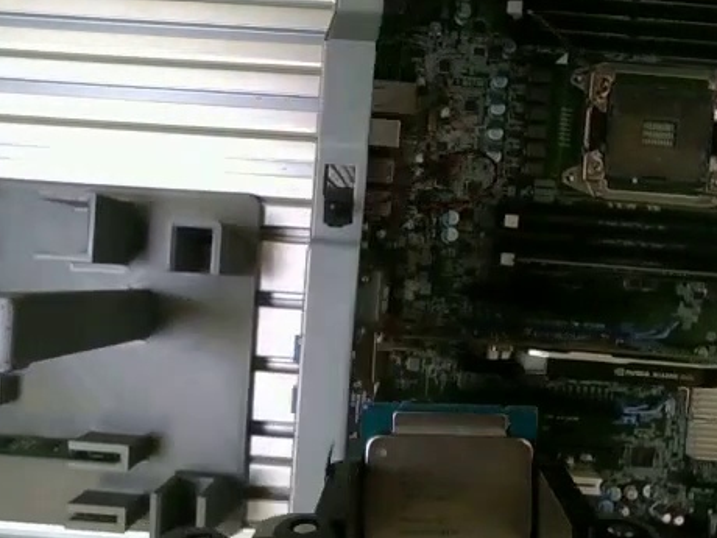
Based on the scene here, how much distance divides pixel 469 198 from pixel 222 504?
8.95 inches

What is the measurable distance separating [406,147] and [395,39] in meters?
0.061

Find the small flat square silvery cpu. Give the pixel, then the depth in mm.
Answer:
(446, 499), 152 mm

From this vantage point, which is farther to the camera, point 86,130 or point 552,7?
point 86,130

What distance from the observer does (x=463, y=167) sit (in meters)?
0.345

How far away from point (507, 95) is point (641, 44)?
0.081 m

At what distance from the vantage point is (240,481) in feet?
1.226

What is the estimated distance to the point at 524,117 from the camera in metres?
0.343

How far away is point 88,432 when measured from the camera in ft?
1.230

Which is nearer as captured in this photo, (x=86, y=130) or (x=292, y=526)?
(x=292, y=526)

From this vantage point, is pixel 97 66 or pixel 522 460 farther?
pixel 97 66

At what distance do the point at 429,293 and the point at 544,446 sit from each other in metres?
0.109

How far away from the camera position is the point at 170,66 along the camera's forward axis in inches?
15.20

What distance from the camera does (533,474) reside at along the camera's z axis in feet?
0.500

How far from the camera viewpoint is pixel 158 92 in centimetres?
38.7

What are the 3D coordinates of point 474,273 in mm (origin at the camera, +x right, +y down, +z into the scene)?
(66, 3, 344)

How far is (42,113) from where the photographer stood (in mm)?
393

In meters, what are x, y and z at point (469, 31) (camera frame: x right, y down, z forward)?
(0.063, -0.133, 0.348)
